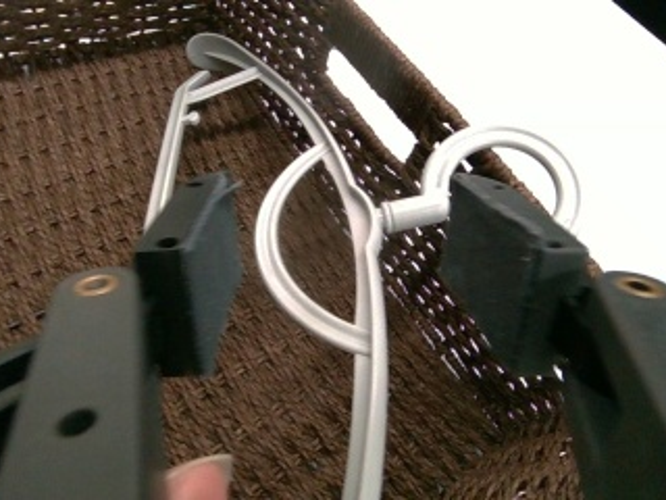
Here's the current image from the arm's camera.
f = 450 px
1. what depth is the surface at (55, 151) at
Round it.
27cm
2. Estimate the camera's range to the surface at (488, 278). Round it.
10cm
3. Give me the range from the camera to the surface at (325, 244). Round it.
29cm
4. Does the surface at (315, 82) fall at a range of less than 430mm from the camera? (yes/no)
yes
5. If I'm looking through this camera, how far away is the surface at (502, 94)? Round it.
43cm
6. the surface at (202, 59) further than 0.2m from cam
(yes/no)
yes
